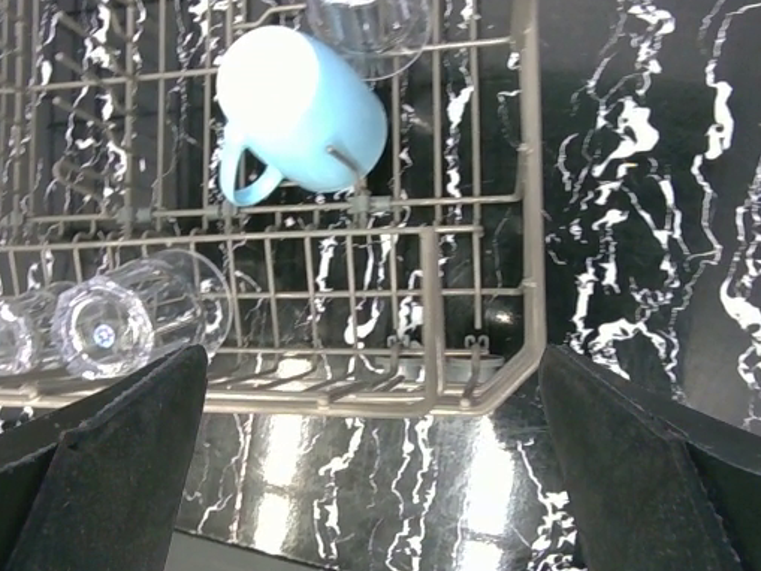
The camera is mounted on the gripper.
(1) If y coordinates were measured upward from the bottom edge of the photo, which of the blue cup or the handle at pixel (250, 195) would have the smaller y?
Solution: The handle.
(2) A hand reaching in from which edge of the photo is less likely to knock the handle, left or right?
Solution: Right.
